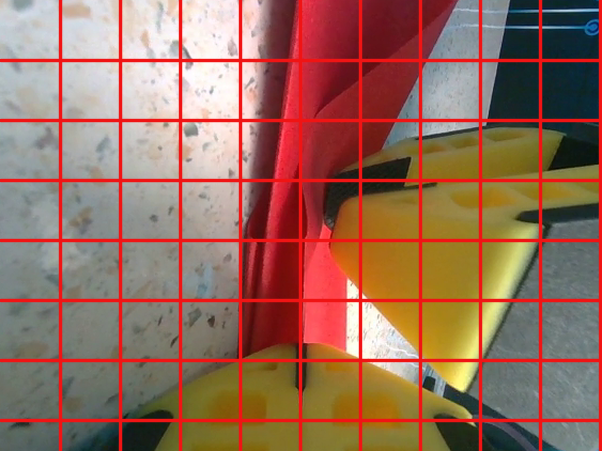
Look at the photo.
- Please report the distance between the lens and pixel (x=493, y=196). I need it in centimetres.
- Approximately 8 cm
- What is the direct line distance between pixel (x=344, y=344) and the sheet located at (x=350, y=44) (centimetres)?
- Approximately 9 cm
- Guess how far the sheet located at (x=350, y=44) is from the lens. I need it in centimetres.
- Approximately 9 cm
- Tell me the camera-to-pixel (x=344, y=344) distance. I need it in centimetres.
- Approximately 14 cm
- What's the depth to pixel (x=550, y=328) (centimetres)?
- Approximately 8 cm
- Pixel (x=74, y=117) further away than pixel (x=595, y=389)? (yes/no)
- No
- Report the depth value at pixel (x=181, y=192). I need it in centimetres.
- Approximately 6 cm
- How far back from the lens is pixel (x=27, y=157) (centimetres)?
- Approximately 4 cm
